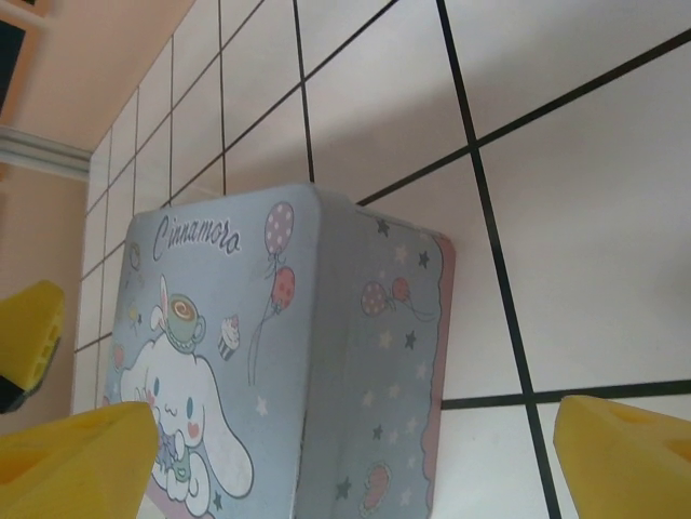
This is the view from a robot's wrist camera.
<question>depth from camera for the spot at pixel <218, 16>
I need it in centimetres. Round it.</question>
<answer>approx. 38 cm</answer>
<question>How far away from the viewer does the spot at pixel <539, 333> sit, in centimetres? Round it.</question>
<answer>approx. 15 cm</answer>
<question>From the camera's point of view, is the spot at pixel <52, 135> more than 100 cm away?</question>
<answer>no</answer>
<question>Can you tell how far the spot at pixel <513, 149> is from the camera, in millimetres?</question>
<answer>approx. 163 mm</answer>
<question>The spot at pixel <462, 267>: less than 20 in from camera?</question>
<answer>yes</answer>
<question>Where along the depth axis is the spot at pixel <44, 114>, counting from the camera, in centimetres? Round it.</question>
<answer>approx. 61 cm</answer>
